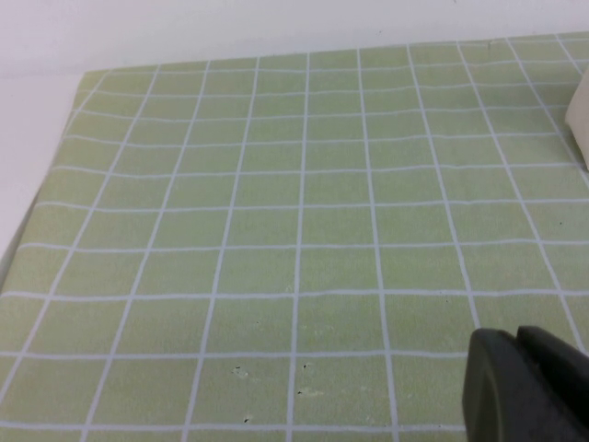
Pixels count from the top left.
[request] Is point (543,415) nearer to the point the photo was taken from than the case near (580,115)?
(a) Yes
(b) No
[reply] a
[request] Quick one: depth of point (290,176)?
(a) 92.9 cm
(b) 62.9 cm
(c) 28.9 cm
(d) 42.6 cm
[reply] d
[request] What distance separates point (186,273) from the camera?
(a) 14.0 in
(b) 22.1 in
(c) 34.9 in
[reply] a
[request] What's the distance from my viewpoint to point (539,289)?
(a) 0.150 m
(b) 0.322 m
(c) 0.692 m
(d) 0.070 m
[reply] b
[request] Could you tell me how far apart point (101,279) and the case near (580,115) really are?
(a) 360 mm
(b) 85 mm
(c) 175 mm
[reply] a
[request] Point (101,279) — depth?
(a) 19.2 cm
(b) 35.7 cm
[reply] b
